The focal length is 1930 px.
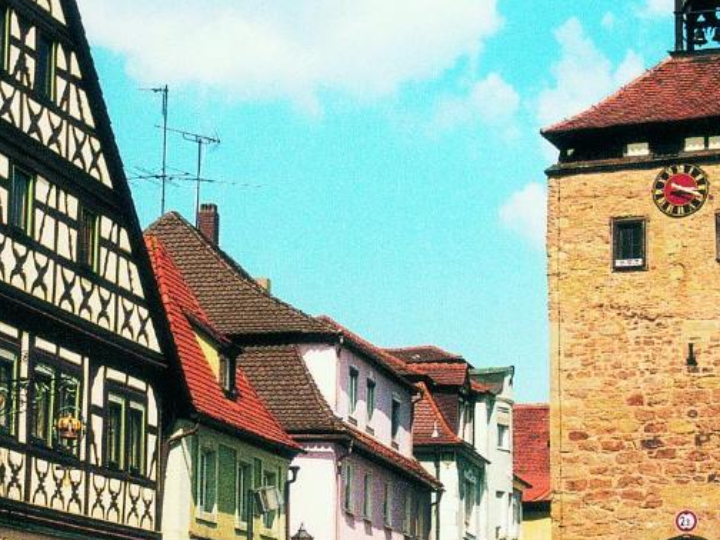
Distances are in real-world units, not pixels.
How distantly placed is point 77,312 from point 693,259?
82.9ft

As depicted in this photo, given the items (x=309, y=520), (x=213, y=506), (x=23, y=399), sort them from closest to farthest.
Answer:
(x=23, y=399), (x=213, y=506), (x=309, y=520)

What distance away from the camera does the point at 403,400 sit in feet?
188

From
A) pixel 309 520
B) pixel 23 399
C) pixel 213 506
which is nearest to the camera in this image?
pixel 23 399

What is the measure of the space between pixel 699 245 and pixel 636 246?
1.77 metres

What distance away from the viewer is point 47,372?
31250 mm

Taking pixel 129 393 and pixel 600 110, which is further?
pixel 600 110

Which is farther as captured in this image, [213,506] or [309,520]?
[309,520]

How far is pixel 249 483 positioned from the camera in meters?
42.4

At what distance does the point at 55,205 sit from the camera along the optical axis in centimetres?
3135

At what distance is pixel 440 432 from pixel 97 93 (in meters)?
31.4

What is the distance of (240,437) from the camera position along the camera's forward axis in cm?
4111

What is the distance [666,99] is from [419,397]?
45.0 ft

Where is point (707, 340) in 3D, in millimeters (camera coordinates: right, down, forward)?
(9506, 1936, 52829)

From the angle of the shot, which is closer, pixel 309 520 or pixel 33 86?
pixel 33 86

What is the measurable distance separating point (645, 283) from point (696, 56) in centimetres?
758

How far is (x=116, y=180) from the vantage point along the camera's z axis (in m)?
33.7

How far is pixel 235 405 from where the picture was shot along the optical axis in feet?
139

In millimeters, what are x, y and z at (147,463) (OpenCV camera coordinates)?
(-3957, 3609, 35797)

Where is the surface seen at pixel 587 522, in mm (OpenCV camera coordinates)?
(6280, 6948, 53028)

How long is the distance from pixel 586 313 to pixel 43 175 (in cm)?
2605

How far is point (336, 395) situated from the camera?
4888 cm

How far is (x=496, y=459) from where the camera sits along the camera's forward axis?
70.3m
